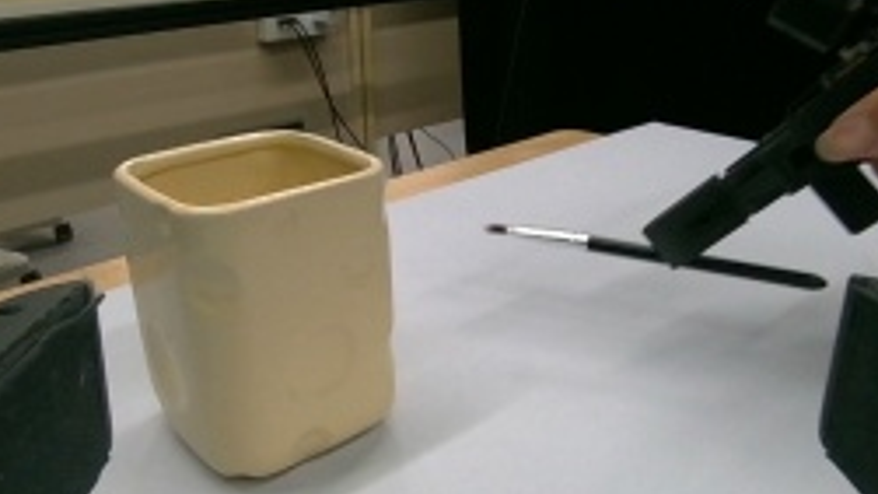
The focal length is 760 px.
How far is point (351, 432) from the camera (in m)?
0.291
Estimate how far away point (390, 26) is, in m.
1.802
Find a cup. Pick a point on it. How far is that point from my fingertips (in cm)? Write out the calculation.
Where the fingertips would meet: at (452, 306), depth ≈ 11.2 cm
Cup: at (250, 208), depth ≈ 23.4 cm
Ahead = object depth − fingertip depth = 23.4 − 11.2 = 12.2 cm
Right of the fingertips ≈ -5.1 cm
Down from the fingertips ≈ -2.3 cm
Total distance = √(ahead² + right² + down²) = √(12.2² + (-5.1)² + (-2.3)²) = 13.4 cm
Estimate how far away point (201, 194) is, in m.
0.307
